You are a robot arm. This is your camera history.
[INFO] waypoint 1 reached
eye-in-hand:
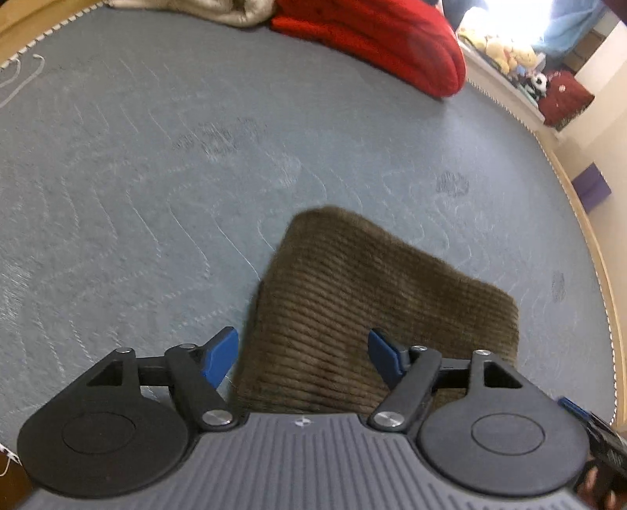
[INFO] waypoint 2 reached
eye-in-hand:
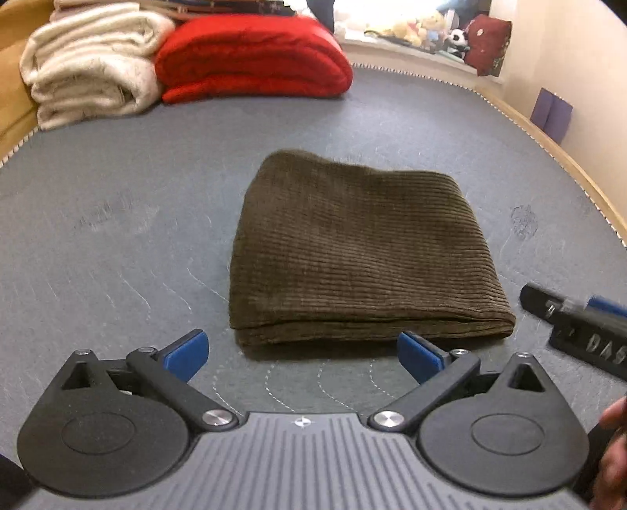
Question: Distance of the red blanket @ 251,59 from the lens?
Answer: 60.5 centimeters

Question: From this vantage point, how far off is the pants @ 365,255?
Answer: 28.3 centimeters

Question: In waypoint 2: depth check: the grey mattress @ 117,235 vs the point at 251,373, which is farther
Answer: the grey mattress @ 117,235

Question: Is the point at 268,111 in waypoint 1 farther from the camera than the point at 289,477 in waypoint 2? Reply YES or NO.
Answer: YES

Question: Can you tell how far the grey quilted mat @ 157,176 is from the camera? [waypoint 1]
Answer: 27.8 centimeters

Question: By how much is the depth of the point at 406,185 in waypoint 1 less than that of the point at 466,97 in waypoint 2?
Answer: 60.9 centimeters

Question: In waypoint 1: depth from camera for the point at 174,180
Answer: 28.4 centimeters

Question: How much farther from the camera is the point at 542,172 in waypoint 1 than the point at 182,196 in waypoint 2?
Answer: 46.5 centimeters

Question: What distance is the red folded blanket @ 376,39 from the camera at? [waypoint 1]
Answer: 54.6 centimeters

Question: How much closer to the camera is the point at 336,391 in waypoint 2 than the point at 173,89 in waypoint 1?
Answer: 10.7 centimeters

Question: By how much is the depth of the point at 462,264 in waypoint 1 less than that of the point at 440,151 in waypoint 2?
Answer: 20.3 centimeters

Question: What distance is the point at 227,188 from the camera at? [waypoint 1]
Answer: 30.3 centimeters

